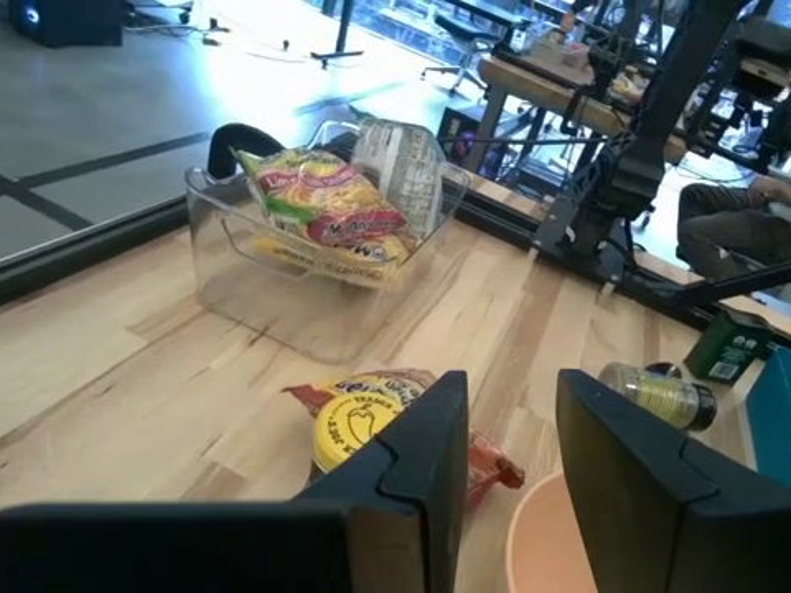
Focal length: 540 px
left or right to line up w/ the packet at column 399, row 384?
left
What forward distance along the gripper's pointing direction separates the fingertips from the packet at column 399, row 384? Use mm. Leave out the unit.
213
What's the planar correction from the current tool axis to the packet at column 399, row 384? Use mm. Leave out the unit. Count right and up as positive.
[-58, -115]
